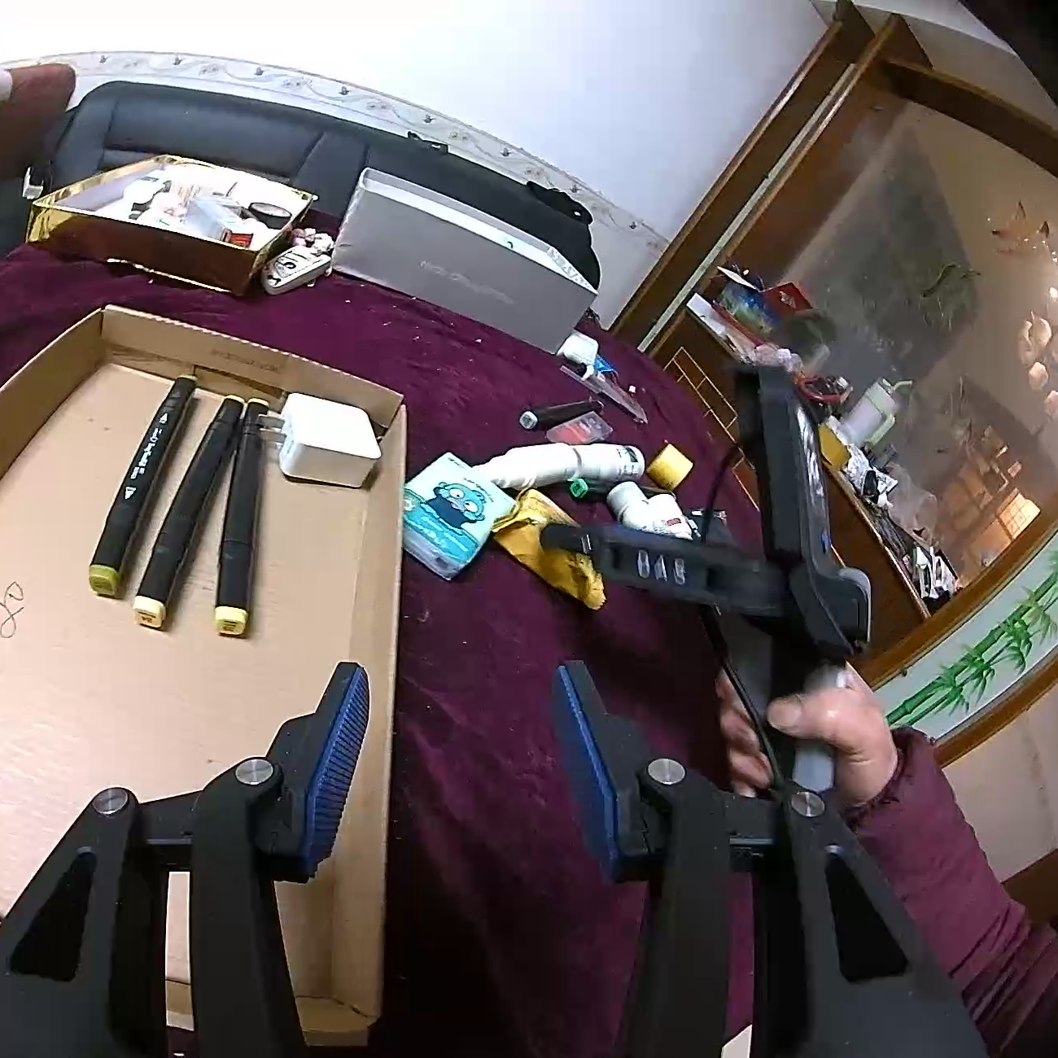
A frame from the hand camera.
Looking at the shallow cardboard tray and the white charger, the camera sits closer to the shallow cardboard tray.
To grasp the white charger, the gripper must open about 5.4cm.
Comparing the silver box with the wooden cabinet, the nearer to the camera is the silver box.
